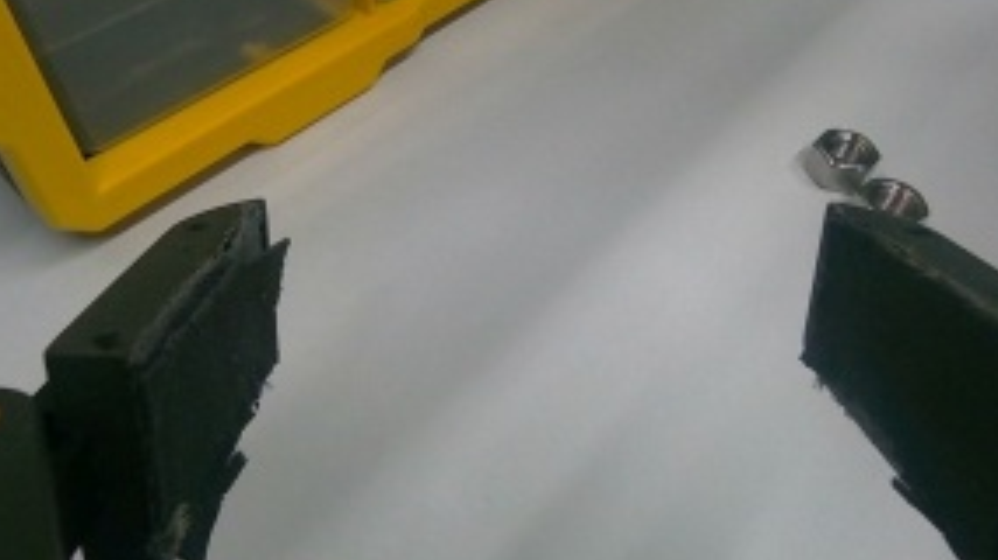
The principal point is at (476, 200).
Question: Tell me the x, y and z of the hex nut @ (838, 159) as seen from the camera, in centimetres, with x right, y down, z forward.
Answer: (12.8, -1.5, 26.7)

